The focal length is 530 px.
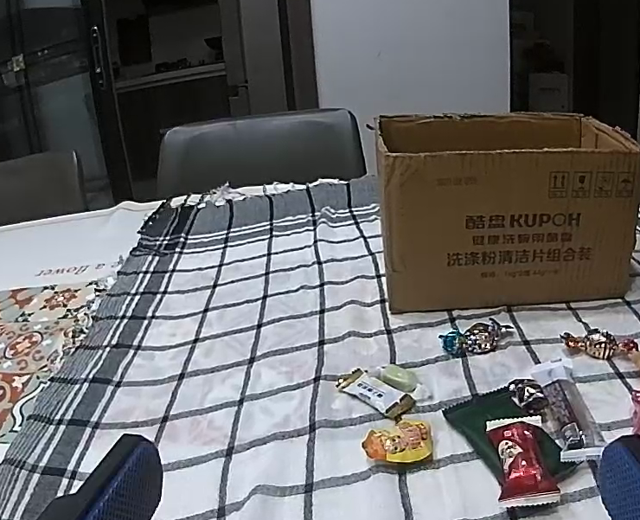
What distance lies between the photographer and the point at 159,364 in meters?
0.451

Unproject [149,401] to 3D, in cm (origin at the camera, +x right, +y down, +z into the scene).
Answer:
(-14.0, 11.2, 40.3)

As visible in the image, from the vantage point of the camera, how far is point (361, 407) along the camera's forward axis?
1.219 feet

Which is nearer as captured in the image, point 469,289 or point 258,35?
point 469,289

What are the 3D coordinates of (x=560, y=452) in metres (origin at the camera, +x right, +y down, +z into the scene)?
(0.146, 0.119, 0.288)

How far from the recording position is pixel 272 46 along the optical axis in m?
1.599

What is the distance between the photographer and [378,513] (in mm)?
284

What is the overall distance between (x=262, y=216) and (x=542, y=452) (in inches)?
21.66

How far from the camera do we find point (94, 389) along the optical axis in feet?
1.390

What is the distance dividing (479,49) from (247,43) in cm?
76.2

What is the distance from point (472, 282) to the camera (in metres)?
0.458

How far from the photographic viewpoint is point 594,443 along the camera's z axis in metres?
0.282

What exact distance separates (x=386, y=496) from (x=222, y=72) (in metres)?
3.432

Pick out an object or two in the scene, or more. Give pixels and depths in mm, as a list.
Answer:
- yellow snack [400,445]: 313 mm
- dark green packet [475,420]: 333 mm
- red candy packet [523,462]: 267 mm
- open cardboard box [508,220]: 427 mm

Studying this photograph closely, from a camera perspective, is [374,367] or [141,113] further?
[141,113]

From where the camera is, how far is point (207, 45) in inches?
141.70

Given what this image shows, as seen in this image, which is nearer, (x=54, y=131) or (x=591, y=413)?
(x=591, y=413)

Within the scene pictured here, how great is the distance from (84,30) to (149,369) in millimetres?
1559
